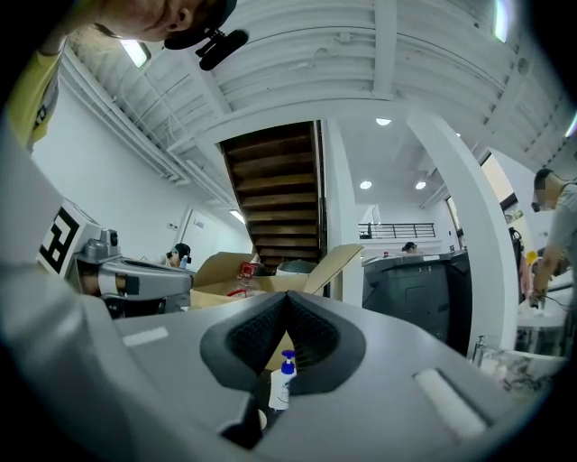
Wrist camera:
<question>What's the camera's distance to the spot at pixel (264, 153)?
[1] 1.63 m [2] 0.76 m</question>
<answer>1</answer>
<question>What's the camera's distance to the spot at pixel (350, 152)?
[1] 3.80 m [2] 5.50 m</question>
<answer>1</answer>
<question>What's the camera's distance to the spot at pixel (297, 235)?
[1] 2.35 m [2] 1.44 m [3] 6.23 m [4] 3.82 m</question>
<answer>1</answer>
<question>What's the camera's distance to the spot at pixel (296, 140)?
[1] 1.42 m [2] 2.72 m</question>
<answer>1</answer>
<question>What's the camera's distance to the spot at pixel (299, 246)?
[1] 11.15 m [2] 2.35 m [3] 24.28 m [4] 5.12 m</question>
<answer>2</answer>
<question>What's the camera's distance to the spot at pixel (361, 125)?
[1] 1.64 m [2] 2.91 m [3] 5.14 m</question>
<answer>2</answer>
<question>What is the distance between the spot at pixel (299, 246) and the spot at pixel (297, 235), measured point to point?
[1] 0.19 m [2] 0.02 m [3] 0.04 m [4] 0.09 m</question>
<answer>1</answer>
